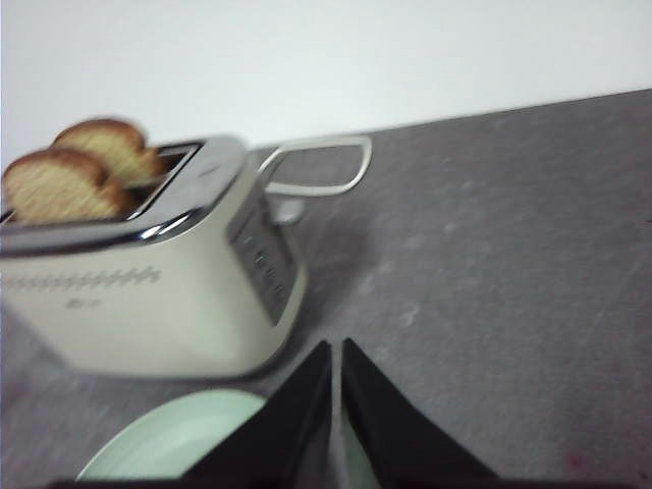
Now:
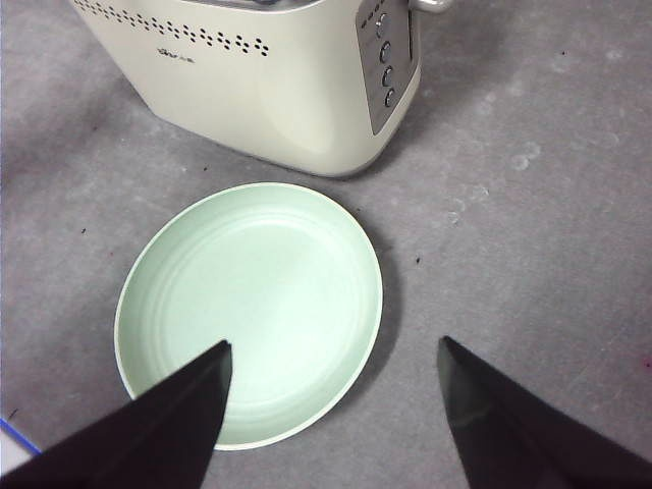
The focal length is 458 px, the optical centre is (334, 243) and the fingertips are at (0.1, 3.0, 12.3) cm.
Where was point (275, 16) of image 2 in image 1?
[159, 247]
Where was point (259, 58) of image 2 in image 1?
[153, 283]
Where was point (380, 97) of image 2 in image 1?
[269, 294]
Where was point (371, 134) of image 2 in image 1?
[269, 327]
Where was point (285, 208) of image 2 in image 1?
[205, 419]
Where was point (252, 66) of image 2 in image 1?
[149, 292]
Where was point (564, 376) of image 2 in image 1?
out of view
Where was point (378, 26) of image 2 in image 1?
[250, 240]
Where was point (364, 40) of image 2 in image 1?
[238, 250]
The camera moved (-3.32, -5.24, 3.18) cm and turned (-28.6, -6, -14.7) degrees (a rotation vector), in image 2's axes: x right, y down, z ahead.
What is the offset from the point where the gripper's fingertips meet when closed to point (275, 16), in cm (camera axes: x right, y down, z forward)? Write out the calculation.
Same point in image 1: (159, 247)
Lens distortion: small
Corrected for the turn = (159, 247) rotated by (28.6, 6, 14.7) degrees = (227, -42)
Parallax in y = -42 − 16 = -58 px
Pixels from centre = -42 − 243 = -285 px
Depth = (focal length × move down − pixels from centre × move ahead) ÷ parallax = (458 × (-5.24) − (-285) × 3.18) ÷ (-58) = (-2399.92 − (-906.3)) ÷ (-58) = -1493.62 ÷ (-58) = 25.8 cm
Right of the camera = (x − centre x) × depth ÷ focal length = (275 − 334) × 25.8 ÷ 458 = -3.3 cm
Down from the camera = (y − centre y) × depth ÷ focal length = (16 − 243) × 25.8 ÷ 458 = -12.8 cm
Offset = (right, down, depth) − fingertips = (-3.3, -12.8, 25.8) − (0.1, 3.0, 12.3) = (-3.4, -15.8, 13.5) cm
Is that point where the fingertips would close? no
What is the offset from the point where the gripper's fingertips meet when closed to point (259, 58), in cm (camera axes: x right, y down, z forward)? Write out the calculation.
Same point in image 1: (153, 283)
Lens distortion: small
Corrected for the turn = (153, 283) rotated by (28.6, 6, 14.7) degrees = (217, 1)
Parallax in y = 1 − 58 = -57 px
Pixels from centre = 1 − 243 = -242 px
Depth = (focal length × move down − pixels from centre × move ahead) ÷ parallax = (458 × (-5.24) − (-242) × 3.18) ÷ (-57) = (-2399.92 − (-769.56)) ÷ (-57) = -1630.36 ÷ (-57) = 28.6 cm
Right of the camera = (x − centre x) × depth ÷ focal length = (259 − 334) × 28.6 ÷ 458 = -4.7 cm
Down from the camera = (y − centre y) × depth ÷ focal length = (58 − 243) × 28.6 ÷ 458 = -11.6 cm
Offset = (right, down, depth) − fingertips = (-4.7, -11.6, 28.6) − (0.1, 3.0, 12.3) = (-4.8, -14.6, 16.3) cm
Is that point where the fingertips would close? no
